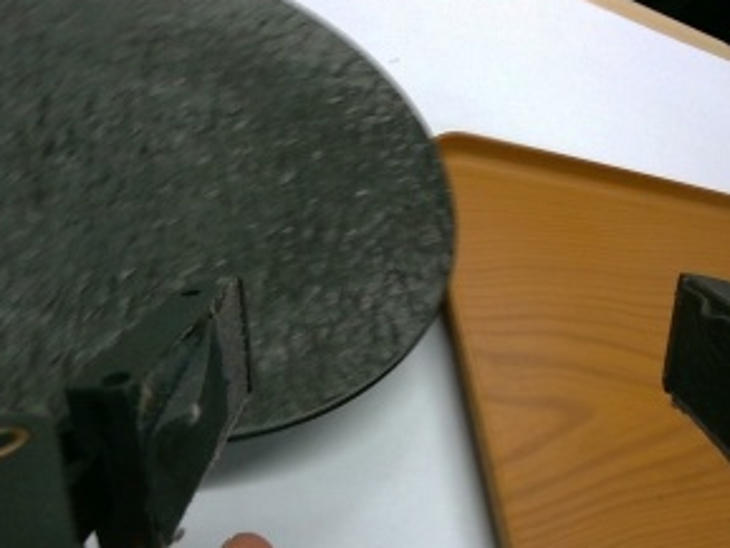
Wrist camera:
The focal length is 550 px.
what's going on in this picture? a gripper's dark jaws are over a white surface with a dark, rough-textured round plate and a wood-grain tray on it.
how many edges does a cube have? twelve edges
Compute the norm of the vector from the plate at (137, 175) to pixel (670, 114). No need to be exact. 40 cm.
What's the depth of pixel (256, 228) in this frame? No need to be exact. 20 cm.
Is pixel (572, 213) farther from the camera than the plate at (137, 175), or is it the other way around? Pixel (572, 213).
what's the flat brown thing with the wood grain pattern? looks like a tray
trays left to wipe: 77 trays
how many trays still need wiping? there are 77 trays left to wipe.
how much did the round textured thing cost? can't tell from a photo
